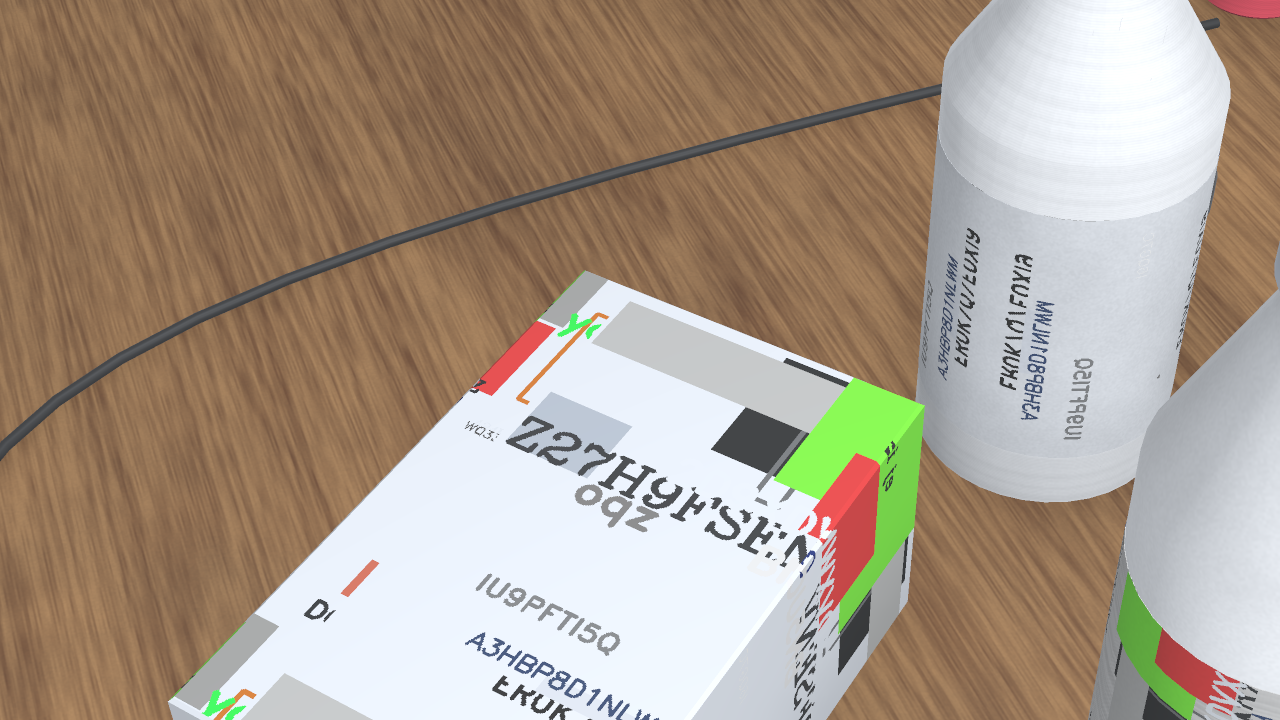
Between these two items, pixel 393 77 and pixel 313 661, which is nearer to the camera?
pixel 313 661

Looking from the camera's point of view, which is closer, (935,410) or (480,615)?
(480,615)

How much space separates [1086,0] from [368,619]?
7.25 inches

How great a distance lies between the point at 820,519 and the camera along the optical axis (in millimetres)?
401

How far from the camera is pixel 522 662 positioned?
37.8 centimetres

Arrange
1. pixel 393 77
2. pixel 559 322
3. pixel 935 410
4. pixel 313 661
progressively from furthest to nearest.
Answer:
1. pixel 393 77
2. pixel 935 410
3. pixel 559 322
4. pixel 313 661

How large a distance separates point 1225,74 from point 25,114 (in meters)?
0.348

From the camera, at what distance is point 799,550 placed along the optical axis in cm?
39.6

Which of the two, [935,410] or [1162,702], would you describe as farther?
[935,410]

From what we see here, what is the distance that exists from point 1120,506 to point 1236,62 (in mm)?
184

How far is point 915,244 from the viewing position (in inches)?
21.88

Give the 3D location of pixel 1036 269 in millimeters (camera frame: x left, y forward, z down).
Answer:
(-84, 441, -19)

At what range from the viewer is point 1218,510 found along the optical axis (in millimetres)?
306

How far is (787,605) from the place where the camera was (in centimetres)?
39.3

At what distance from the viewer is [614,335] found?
44.1 cm

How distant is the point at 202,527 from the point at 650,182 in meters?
0.163

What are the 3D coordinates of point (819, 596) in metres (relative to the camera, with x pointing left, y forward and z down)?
(-0.035, 0.408, 0.046)

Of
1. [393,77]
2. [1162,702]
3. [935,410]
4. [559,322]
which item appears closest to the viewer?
[1162,702]

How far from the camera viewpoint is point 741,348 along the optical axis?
1.432 feet

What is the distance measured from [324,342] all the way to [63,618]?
0.335 ft

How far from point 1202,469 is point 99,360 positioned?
315 mm

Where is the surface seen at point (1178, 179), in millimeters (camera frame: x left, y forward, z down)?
(-110, 427, -37)

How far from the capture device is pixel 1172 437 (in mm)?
317
